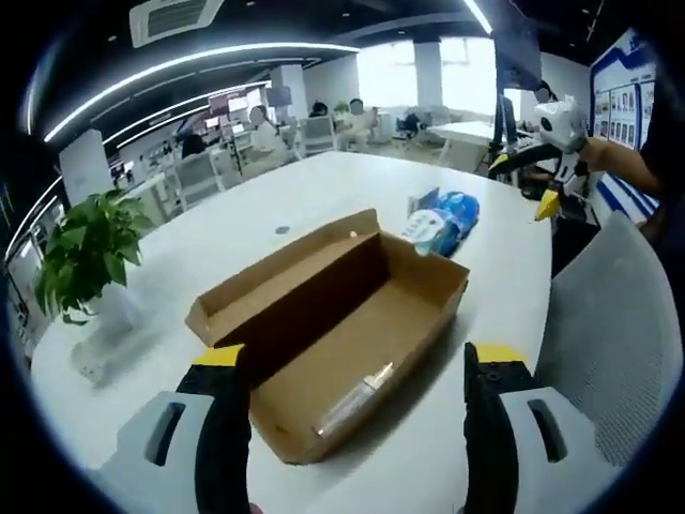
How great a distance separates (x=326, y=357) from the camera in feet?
0.91

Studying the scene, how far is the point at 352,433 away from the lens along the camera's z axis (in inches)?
7.45

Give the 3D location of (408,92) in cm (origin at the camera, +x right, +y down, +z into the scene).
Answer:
(126.2, -350.4, 413.4)

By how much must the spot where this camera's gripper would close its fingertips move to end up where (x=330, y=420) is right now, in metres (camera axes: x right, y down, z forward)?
(-0.021, 0.129, 0.061)

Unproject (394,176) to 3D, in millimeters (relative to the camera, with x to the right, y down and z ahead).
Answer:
(156, -267, 805)

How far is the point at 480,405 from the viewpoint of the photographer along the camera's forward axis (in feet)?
0.19

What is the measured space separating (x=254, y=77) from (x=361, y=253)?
725.4 cm

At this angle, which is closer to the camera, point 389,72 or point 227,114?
point 227,114

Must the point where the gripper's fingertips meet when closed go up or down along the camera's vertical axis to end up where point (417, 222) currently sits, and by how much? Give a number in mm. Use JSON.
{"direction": "up", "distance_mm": 98}

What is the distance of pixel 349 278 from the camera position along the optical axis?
0.33 meters

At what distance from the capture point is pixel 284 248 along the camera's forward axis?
1.365 ft

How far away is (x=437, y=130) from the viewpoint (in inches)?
78.21

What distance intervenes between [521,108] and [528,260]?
4.70 meters

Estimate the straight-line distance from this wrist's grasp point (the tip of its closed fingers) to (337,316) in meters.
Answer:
0.21

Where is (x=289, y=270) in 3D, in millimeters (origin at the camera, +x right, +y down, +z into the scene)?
(-116, 41, 409)

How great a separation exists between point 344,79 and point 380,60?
46.02 inches

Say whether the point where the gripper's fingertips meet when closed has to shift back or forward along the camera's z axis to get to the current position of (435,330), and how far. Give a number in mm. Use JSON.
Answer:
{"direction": "forward", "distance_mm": 100}

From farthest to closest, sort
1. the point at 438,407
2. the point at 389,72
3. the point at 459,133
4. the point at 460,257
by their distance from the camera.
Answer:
the point at 389,72, the point at 459,133, the point at 460,257, the point at 438,407

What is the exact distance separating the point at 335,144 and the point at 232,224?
256.7cm

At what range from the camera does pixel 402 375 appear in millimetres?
211

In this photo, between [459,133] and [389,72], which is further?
[389,72]

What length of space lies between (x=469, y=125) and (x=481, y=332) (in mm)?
3020

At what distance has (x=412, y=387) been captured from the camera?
9.15 inches

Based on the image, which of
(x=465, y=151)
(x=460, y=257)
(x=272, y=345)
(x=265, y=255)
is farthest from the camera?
(x=465, y=151)

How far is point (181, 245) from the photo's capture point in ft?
1.84

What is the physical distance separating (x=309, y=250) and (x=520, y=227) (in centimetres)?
52.8

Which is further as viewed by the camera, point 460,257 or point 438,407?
point 460,257
